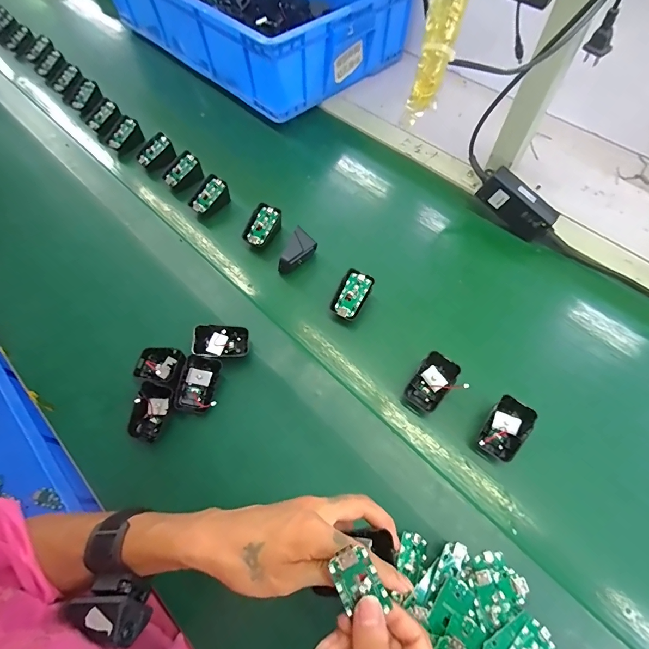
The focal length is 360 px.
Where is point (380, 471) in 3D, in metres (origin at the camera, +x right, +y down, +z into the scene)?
(0.065, 0.170, 0.420)

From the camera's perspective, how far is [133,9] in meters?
0.874

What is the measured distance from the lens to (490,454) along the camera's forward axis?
417 millimetres

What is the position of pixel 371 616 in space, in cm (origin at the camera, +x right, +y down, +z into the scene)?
(3.2, 20.2, 25.2)

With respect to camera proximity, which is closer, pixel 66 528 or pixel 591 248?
pixel 66 528

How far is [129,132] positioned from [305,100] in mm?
345

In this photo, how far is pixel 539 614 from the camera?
34.9cm

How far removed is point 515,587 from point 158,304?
2.105ft

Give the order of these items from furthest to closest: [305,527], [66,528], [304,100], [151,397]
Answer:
[304,100] > [151,397] > [66,528] > [305,527]

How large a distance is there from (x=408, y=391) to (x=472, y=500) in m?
0.137

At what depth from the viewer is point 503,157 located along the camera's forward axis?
1.832ft

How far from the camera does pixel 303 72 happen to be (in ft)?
2.227

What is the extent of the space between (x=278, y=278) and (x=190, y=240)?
0.180 meters

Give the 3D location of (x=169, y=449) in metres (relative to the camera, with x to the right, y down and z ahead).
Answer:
(-0.195, 0.158, 0.457)

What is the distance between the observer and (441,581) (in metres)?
0.354

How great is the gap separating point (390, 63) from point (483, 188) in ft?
1.587

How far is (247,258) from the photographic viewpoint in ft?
1.912

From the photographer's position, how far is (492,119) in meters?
0.502

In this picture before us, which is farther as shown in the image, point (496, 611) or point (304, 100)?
point (304, 100)

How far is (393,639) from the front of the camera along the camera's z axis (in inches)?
10.55

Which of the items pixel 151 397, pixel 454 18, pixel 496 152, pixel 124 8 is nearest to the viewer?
pixel 454 18

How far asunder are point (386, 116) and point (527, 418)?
2.211 feet

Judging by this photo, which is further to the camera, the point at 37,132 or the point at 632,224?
the point at 37,132
